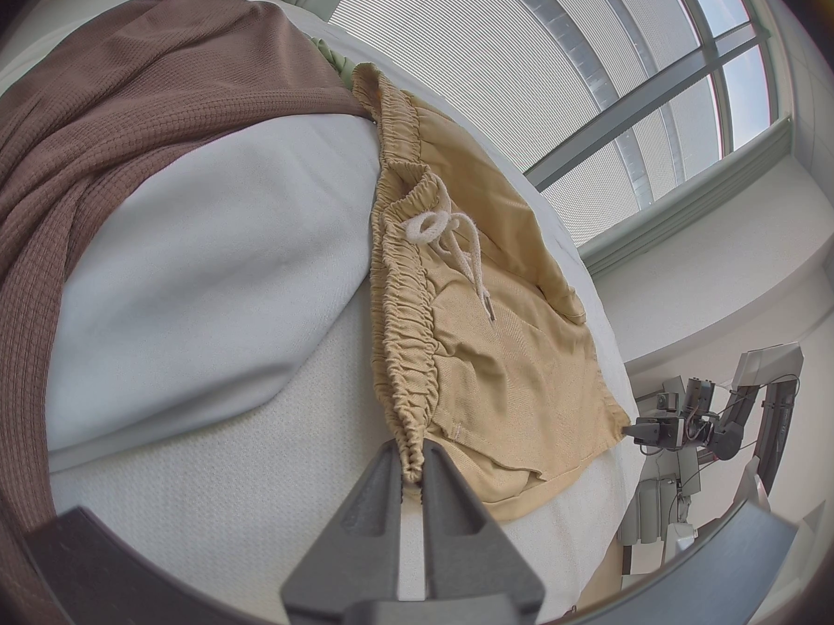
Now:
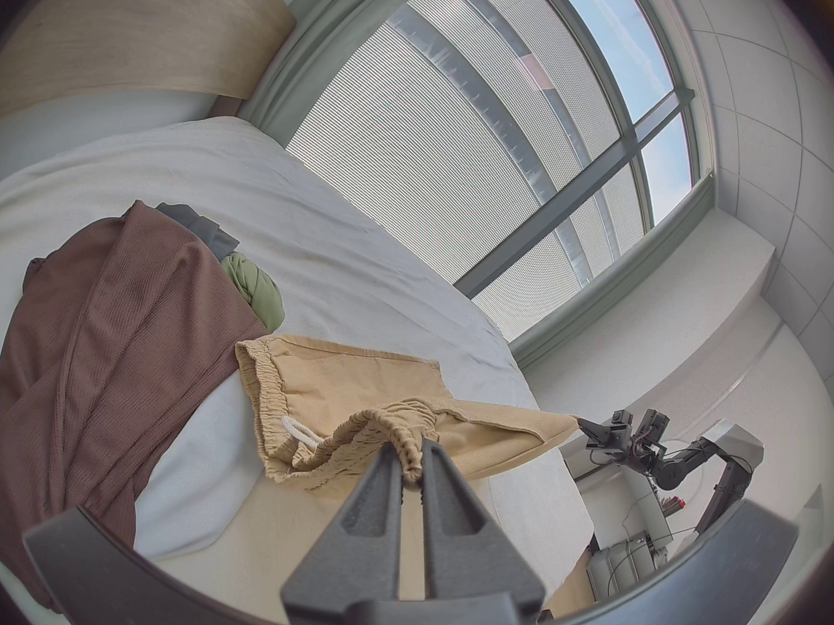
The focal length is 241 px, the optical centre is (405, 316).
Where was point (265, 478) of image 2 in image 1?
[372, 288]
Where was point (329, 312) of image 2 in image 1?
hidden
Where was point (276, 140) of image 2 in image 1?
[317, 15]
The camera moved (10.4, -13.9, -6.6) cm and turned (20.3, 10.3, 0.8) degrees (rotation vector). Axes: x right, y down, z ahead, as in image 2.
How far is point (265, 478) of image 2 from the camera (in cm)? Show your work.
In image 1: (372, 288)
Lens distortion: too large to triangulate
Depth: about 20.4 cm
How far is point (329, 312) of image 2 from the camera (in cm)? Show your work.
In image 1: hidden, so can't triangulate
Depth: about 44.9 cm
